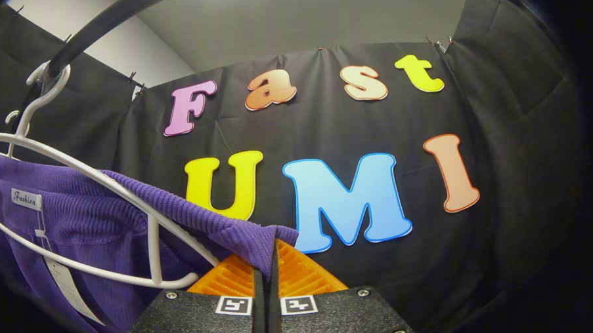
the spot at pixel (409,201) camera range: 0.525 meters
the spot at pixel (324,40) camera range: 1.943 meters
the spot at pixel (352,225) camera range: 0.522 meters
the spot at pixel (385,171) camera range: 0.574 meters
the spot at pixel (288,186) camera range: 0.609 meters
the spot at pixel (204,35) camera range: 1.721 meters
